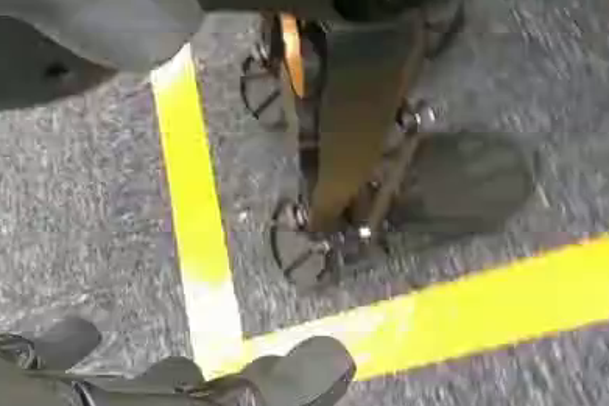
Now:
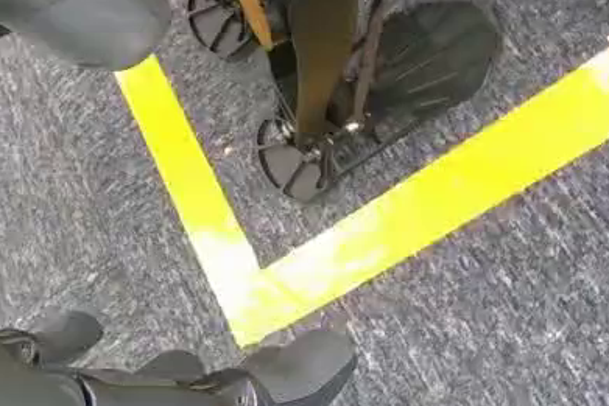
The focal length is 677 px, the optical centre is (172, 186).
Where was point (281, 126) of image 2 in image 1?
[296, 211]
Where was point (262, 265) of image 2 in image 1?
[245, 336]
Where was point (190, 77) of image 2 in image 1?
[228, 133]
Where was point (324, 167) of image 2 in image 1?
[329, 261]
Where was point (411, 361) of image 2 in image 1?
out of view
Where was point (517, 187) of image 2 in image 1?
[511, 337]
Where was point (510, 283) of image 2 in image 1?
out of view
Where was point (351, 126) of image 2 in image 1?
[363, 231]
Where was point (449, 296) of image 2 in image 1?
out of view
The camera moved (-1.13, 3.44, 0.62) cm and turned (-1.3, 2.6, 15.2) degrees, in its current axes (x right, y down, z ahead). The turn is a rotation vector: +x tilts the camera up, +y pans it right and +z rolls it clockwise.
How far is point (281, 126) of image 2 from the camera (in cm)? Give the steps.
Match in image 1: (296, 211)
Lens distortion: small
Without the rotation = (296, 211) rotated by (1.3, -2.6, -15.2) degrees = (265, 167)
Shift in y = 167 - 126 = 41 px
Pixels from centre = 167 - 186 = -19 px
Depth = (focal length * move down - pixels from centre * move ahead) / shift = (677 * 3.44 - (-19) * 0.62) / 41 = (2328.88 - (-11.78)) / 41 = 2340.66 / 41 = 57.1 cm
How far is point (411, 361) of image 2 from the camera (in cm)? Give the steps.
Match in image 1: out of view, so can't triangulate
Depth by eye ~ 55.6 cm
